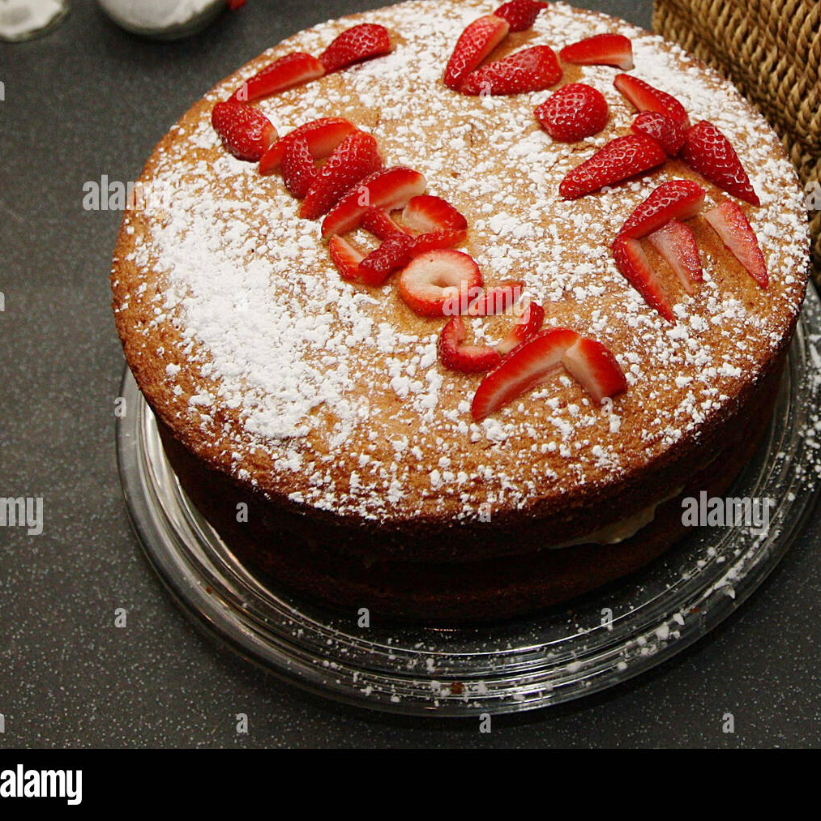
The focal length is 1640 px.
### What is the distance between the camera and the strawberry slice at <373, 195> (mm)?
The strawberry slice at <373, 195> appears at a camera distance of 605 millimetres.

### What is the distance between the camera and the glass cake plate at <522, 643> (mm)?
The glass cake plate at <522, 643> appears at a camera distance of 605 millimetres.

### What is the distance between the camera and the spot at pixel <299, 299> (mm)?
The spot at pixel <299, 299> appears at a camera distance of 595 millimetres.

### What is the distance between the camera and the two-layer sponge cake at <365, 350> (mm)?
The two-layer sponge cake at <365, 350> appears at a camera distance of 583 millimetres.

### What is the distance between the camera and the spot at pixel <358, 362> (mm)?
The spot at pixel <358, 362> appears at a camera distance of 580 millimetres.

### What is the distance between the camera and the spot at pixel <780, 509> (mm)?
The spot at pixel <780, 509> appears at a camera distance of 629 millimetres.

